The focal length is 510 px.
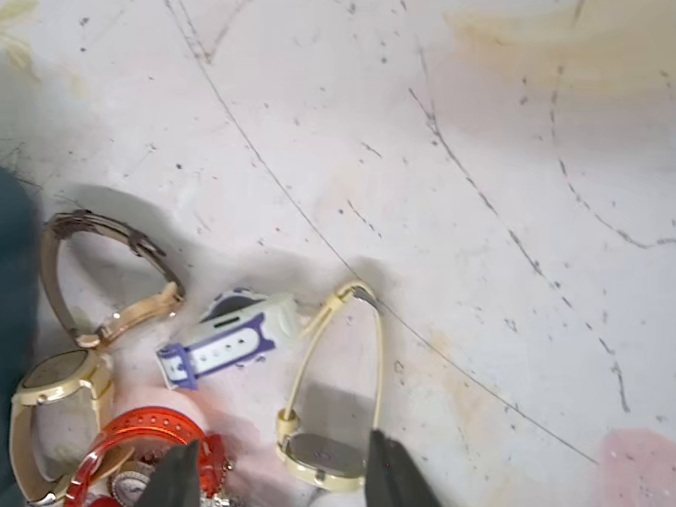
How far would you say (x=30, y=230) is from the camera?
242 millimetres

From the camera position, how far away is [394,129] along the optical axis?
0.229 meters

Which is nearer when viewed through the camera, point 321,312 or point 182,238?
point 321,312

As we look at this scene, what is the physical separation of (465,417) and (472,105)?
0.416 ft

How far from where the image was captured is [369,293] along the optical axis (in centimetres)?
23.2

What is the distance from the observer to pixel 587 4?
21.4cm

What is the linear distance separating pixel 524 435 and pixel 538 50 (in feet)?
0.501

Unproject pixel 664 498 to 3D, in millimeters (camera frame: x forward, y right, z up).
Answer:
(237, 129, -89)

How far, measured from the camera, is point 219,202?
0.242 metres

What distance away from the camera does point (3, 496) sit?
0.246 m

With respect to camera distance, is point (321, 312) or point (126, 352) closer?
point (321, 312)

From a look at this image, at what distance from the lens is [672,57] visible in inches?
8.43

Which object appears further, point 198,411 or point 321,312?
point 198,411

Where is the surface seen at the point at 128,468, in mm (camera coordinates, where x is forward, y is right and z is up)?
(245, -100, -93)

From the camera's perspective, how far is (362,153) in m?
0.232

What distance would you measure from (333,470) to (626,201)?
0.157 metres

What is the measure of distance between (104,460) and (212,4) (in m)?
0.209

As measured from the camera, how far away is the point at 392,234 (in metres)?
0.235

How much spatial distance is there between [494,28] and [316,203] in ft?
0.344

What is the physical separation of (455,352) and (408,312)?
2.5cm

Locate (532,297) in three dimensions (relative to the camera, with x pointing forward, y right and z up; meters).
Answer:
(0.232, 0.081, -0.015)
